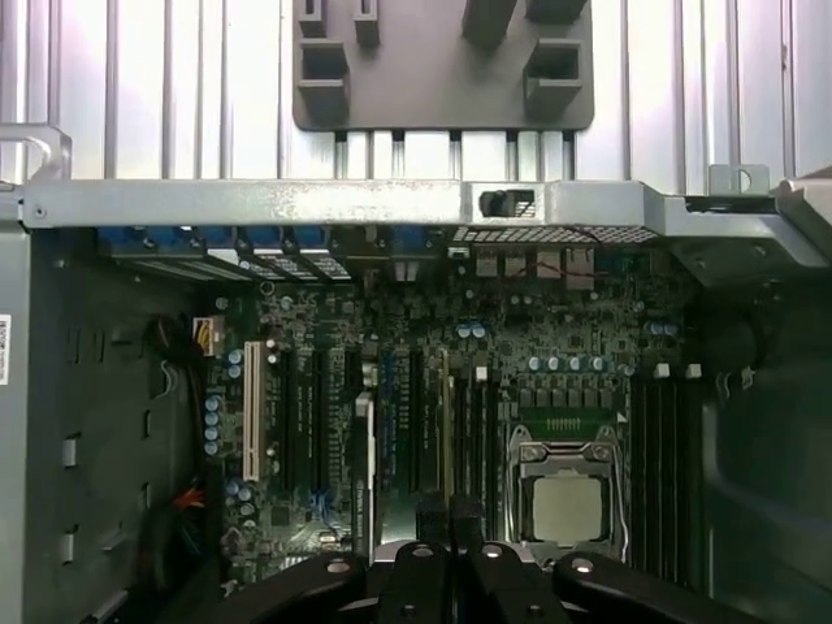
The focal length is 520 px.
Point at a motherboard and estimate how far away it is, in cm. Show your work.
Location: (466, 338)
Edge pixels: (204, 428), (632, 399)
Apparent size = sqrt((632 - 204)^2 + (428 - 399)^2) = 429 px
True size: about 27.4 cm
Distance from the camera = focal length * true size / apparent size = 520 * 27.4 / 429 = 33.2 cm
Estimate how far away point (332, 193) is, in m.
0.183
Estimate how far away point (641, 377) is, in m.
0.332
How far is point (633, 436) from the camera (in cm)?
33.2
